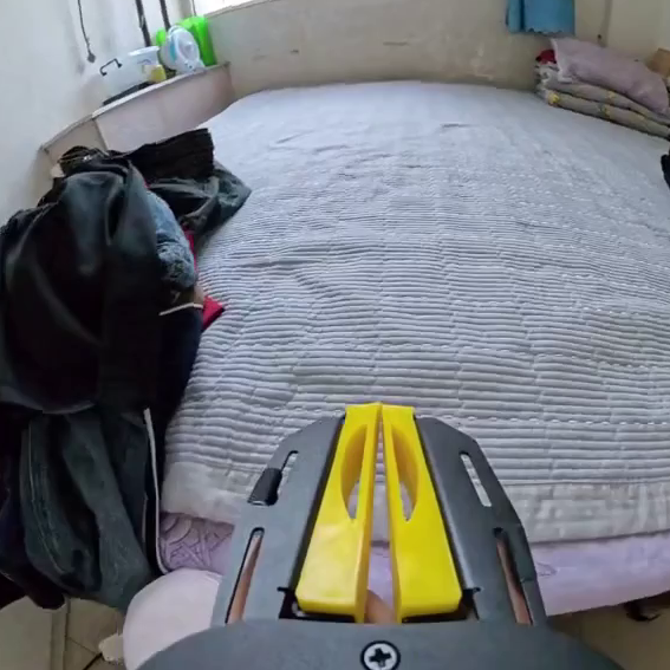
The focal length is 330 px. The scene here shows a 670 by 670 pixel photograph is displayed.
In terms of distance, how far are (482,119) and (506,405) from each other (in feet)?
4.098

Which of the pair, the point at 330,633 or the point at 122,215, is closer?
the point at 330,633

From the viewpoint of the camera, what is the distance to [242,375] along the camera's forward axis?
1.152 ft

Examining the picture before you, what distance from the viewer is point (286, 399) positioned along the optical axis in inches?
12.68

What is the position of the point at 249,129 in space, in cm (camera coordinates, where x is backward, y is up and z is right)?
(-124.4, 84.7, -36.9)

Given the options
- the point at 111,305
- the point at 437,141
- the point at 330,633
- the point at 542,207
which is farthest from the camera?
the point at 437,141

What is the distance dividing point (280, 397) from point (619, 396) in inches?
14.17

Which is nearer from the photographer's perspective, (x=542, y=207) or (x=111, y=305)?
(x=111, y=305)

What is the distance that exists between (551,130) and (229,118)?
1.453 meters

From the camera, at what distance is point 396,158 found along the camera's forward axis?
768mm

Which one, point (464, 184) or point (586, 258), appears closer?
point (586, 258)

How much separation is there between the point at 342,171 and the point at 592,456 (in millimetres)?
734

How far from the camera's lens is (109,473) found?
0.244 meters

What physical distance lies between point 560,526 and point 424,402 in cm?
16.7

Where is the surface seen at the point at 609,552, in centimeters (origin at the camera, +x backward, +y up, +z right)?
(-17.4, -17.7, 23.0)

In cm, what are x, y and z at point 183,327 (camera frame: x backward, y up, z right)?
(-36.8, 1.3, -17.4)

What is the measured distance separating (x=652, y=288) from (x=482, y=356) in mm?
356

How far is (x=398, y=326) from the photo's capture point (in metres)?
0.362

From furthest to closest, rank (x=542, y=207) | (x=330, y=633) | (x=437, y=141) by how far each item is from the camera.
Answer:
(x=437, y=141), (x=542, y=207), (x=330, y=633)

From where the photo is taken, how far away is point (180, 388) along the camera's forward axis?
0.345 m

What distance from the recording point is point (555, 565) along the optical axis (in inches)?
7.15

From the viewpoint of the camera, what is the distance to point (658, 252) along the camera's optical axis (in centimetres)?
43.3

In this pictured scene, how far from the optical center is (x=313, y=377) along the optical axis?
0.333 m
